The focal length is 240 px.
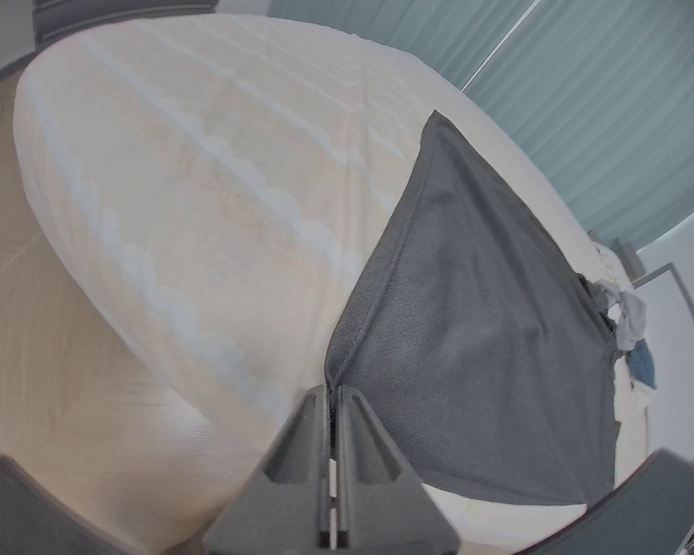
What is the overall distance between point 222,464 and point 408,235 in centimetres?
51.7

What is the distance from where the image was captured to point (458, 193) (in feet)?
0.711

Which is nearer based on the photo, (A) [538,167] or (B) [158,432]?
(B) [158,432]

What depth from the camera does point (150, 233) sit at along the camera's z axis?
0.290 ft

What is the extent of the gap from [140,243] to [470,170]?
11.94 inches

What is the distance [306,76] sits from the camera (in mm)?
215

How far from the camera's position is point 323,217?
0.439 feet

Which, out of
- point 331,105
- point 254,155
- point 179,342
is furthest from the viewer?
point 331,105

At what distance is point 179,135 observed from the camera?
109 mm

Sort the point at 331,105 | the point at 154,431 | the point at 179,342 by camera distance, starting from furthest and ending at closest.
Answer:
the point at 154,431 > the point at 331,105 > the point at 179,342

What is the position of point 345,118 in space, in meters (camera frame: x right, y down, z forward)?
(0.000, -0.151, 0.199)

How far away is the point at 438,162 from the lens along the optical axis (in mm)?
230

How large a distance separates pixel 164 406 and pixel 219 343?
444mm

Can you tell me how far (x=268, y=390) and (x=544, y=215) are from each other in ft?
2.122

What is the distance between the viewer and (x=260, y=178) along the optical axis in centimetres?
12.4

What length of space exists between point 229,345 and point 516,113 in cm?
178.0

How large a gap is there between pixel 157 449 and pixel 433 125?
701 mm

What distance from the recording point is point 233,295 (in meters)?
0.097

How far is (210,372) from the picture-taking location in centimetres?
9.2

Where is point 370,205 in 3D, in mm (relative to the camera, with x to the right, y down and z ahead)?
(16, -49, 157)

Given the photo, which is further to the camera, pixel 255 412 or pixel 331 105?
pixel 331 105

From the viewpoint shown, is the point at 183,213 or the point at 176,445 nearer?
the point at 183,213

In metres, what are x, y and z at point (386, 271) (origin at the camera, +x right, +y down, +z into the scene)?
(0.022, -0.003, 0.131)
